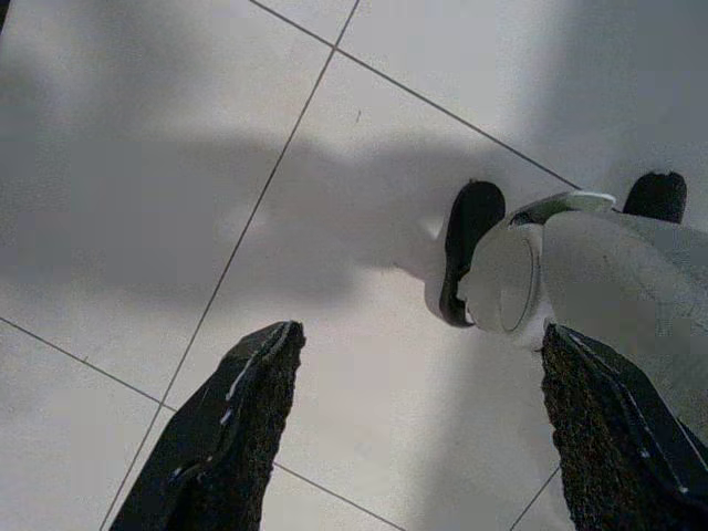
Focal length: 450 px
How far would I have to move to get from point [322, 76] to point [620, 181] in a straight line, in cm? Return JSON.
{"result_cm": 40.9}

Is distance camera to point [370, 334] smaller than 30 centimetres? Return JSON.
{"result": false}

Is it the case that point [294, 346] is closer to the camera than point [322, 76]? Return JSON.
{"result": true}

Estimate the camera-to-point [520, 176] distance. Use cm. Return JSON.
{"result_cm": 58.5}

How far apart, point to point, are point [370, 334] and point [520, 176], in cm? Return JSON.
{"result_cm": 28.9}

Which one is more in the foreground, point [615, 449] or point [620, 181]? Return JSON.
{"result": "point [615, 449]"}

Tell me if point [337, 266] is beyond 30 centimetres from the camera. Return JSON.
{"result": true}

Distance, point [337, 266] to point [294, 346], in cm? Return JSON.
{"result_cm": 49.0}

